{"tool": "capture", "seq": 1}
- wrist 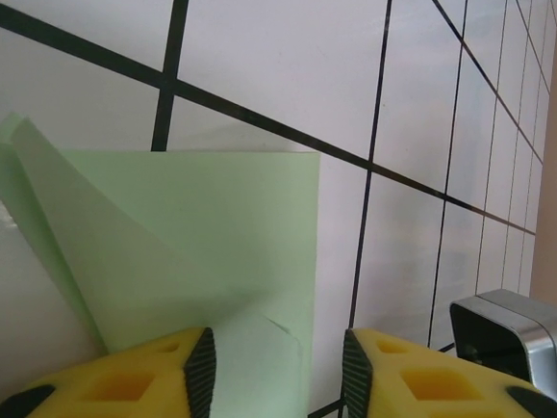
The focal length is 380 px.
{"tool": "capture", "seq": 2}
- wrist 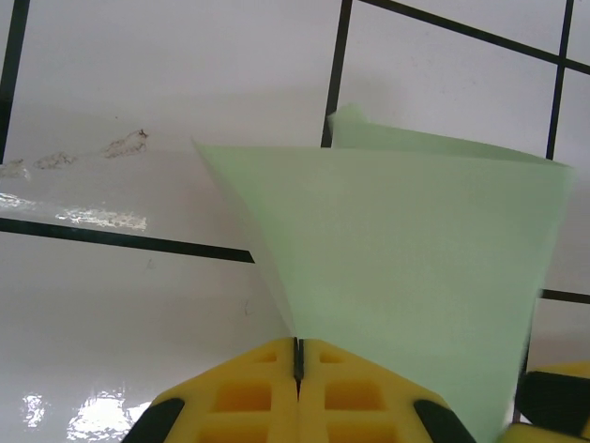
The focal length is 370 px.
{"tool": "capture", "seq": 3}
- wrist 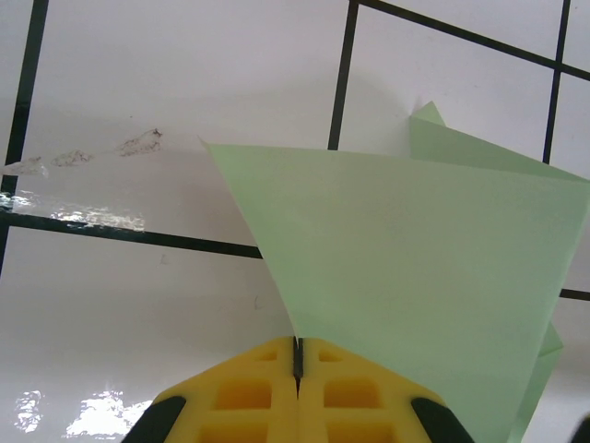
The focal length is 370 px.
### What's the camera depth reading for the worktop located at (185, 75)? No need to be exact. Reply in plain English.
That's 121 mm.

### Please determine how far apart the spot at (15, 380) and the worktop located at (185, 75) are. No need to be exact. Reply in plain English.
They're about 109 mm apart.

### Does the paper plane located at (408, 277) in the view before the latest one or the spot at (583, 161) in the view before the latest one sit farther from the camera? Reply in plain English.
Looks like the spot at (583, 161) in the view before the latest one.

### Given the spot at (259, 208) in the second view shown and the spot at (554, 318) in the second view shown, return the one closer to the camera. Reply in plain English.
The spot at (259, 208) in the second view shown is nearer the lens.

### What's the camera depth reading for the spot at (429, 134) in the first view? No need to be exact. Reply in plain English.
Roughly 211 mm from the viewpoint.

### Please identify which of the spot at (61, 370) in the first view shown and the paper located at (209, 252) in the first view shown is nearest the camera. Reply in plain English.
The closer one is the spot at (61, 370) in the first view shown.

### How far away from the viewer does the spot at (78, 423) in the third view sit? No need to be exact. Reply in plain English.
114 mm from the camera.

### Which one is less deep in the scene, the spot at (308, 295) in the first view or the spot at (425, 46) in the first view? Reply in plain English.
The nearer one is the spot at (308, 295) in the first view.

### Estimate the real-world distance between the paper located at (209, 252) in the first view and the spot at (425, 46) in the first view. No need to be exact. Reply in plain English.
About 167 mm.

